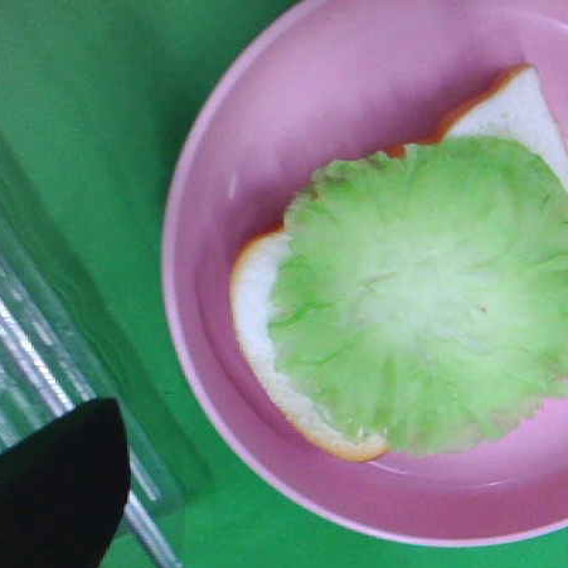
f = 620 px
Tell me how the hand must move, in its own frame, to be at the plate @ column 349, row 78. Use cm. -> Left 0.6 cm, then up 6.0 cm, then forward 11.6 cm.
